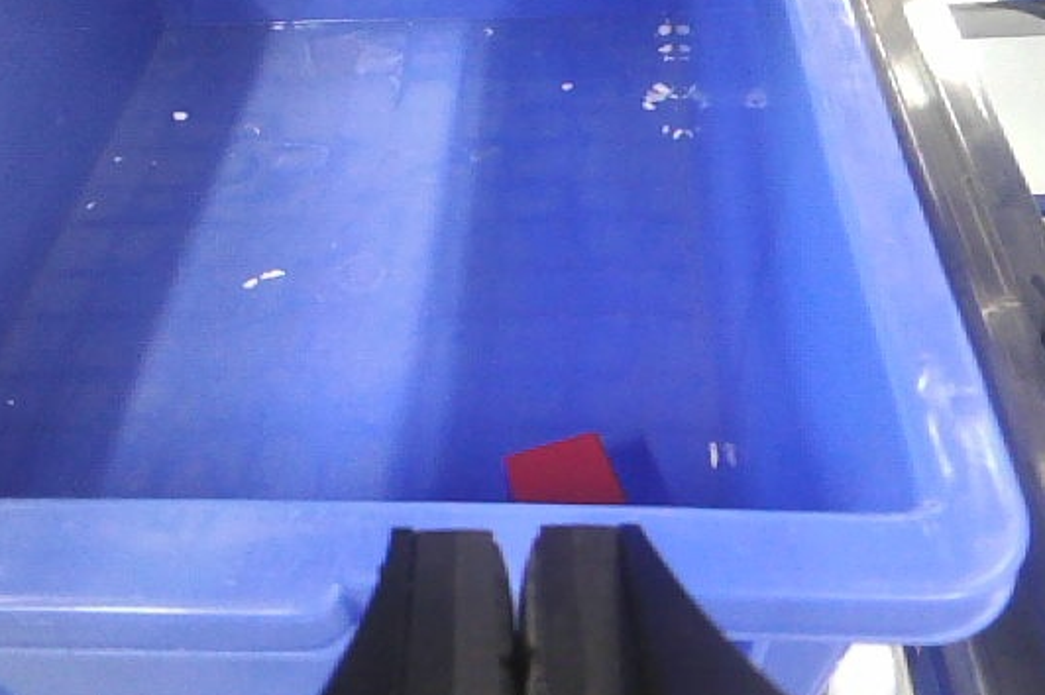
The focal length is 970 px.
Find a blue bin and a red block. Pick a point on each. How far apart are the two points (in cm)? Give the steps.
Blue bin: pixel (307, 205), depth ≈ 48.4 cm
Red block: pixel (560, 472), depth ≈ 34.0 cm
Gap across the image ≈ 16.4 cm
Depth gap = 48.4 − 34.0 = 14.4 cm
Straight-line distance = √(gap across the image² + depth gap²) = √(16.4² + 14.4²) = 21.8 cm
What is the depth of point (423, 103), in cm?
53.5
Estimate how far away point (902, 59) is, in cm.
53.1
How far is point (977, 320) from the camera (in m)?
0.39
